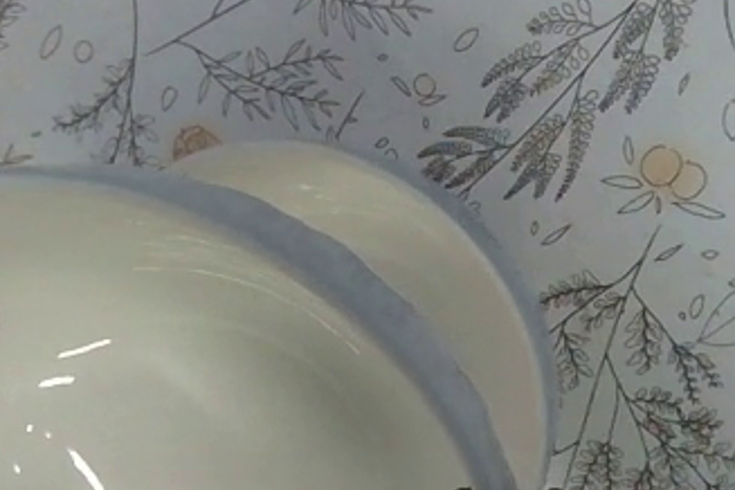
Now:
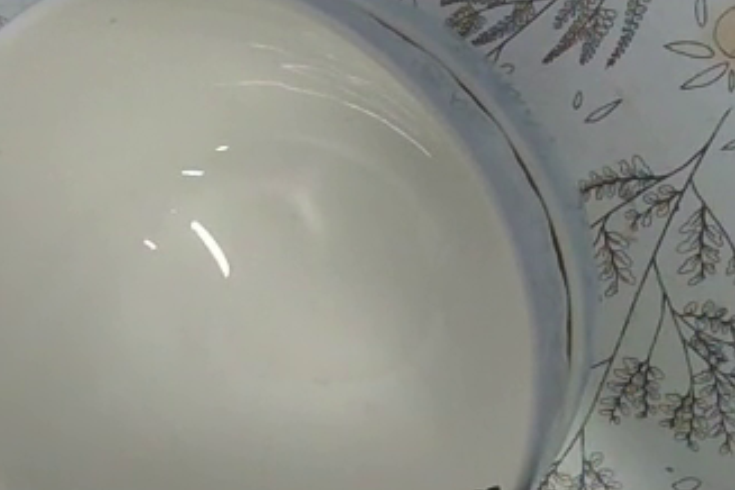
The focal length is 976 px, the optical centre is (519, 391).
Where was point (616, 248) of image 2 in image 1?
[575, 347]
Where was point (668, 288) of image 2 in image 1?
[621, 378]
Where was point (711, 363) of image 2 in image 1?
[662, 440]
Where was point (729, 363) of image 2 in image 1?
[677, 439]
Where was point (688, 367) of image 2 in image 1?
[643, 445]
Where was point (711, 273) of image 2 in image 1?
[655, 363]
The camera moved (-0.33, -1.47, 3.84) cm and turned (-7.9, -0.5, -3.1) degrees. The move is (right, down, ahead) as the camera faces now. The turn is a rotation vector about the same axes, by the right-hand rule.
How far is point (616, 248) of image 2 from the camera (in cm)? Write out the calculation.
Match in image 1: (575, 347)
Lens distortion: small
Corrected for the turn = (575, 347) rotated by (7.9, 0.5, 3.1) degrees = (591, 214)
Parallax in y = 214 − 248 = -34 px
Pixels from centre = 214 − 391 = -177 px
Depth = (focal length × move down − pixels from centre × move ahead) ÷ parallax = (976 × (-1.47) − (-177) × 3.84) ÷ (-34) = (-1434.72 − (-679.68)) ÷ (-34) = -755.04 ÷ (-34) = 22.2 cm
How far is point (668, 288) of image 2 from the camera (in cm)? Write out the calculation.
Match in image 1: (621, 378)
Lens distortion: small
Corrected for the turn = (621, 378) rotated by (7.9, 0.5, 3.1) degrees = (635, 248)
Parallax in y = 248 − 288 = -40 px
Pixels from centre = 248 − 391 = -143 px
Depth = (focal length × move down − pixels from centre × move ahead) ÷ parallax = (976 × (-1.47) − (-143) × 3.84) ÷ (-40) = (-1434.72 − (-549.12)) ÷ (-40) = -885.6 ÷ (-40) = 22.1 cm
